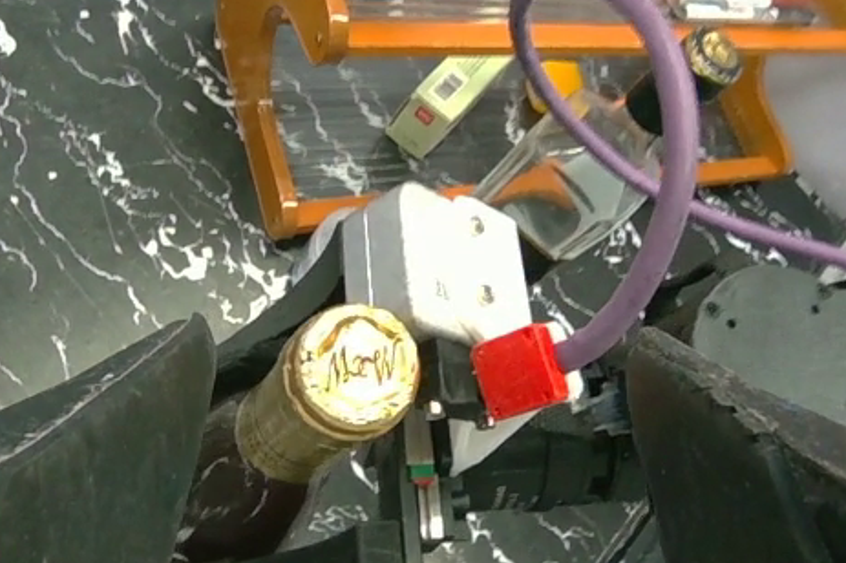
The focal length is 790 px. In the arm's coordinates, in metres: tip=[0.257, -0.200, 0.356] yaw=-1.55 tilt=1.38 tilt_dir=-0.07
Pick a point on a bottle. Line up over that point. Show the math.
Bottle: at (335, 395)
Going straight down, the gripper lands at: (160, 540)
Error right in the image ≈ -0.004 m
Error up in the image ≈ -0.004 m
Image right, in the arm's axes = (cos(yaw), sin(yaw)) = (cos(-1.55), sin(-1.55)) = (0.021, -1.000)
Image up, in the arm's axes = (-sin(yaw), cos(yaw)) = (1.000, 0.021)
Move = error right × image right + error up × image up = -0.004 × (0.021, -1.000) + (-0.004) × (1.000, 0.021) = (-0.004, 0.004) m
Target = tip + move = (0.257, -0.200) + (-0.004, 0.004) = (0.253, -0.196) m
Distance to move = √((-0.004)² + 0.004²) = 0.006 m
Lined up to begin with (within 0.02 m)? 0.006 < 0.02, so yes
